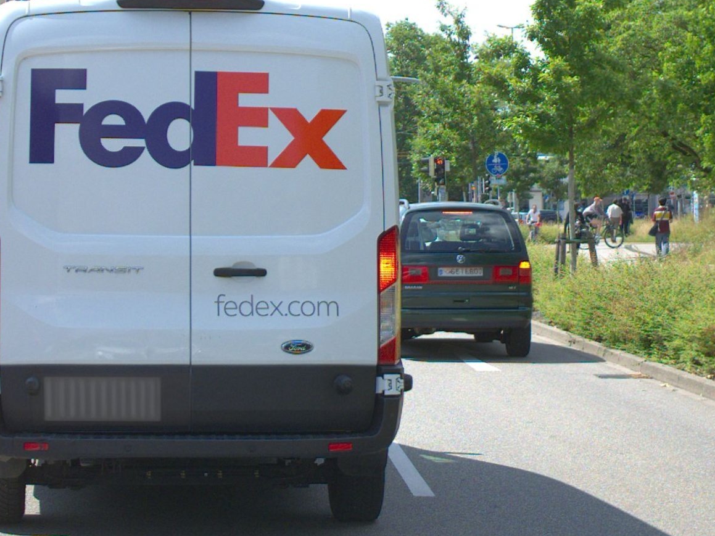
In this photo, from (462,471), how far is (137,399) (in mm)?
3987

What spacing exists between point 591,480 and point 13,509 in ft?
13.4

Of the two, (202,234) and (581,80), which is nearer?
(202,234)

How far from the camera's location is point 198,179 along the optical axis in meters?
9.20

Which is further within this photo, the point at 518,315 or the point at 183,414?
the point at 518,315

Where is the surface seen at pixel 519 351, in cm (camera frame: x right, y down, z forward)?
(187, 96, 2452)

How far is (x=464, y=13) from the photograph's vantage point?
46.1m

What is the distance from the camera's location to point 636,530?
34.1 feet

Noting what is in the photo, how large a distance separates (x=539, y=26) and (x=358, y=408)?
22796mm

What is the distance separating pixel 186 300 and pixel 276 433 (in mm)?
696

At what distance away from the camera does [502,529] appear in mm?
10513

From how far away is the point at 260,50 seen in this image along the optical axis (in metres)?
9.28

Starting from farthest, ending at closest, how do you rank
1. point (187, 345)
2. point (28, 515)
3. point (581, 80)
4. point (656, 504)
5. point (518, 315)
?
1. point (581, 80)
2. point (518, 315)
3. point (656, 504)
4. point (28, 515)
5. point (187, 345)

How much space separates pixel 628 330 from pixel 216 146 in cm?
1479

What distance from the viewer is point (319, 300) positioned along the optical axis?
925 cm

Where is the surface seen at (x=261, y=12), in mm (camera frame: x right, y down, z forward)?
(-424, -1125, 9325)

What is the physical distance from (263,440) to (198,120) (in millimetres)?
1414

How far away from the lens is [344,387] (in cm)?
925

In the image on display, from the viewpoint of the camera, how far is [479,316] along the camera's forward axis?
2301 cm

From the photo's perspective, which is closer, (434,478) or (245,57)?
(245,57)

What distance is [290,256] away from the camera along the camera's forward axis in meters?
9.24

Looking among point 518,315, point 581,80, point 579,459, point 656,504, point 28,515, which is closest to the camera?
point 28,515

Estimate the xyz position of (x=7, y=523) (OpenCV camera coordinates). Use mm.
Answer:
(-1563, 1133, 9388)
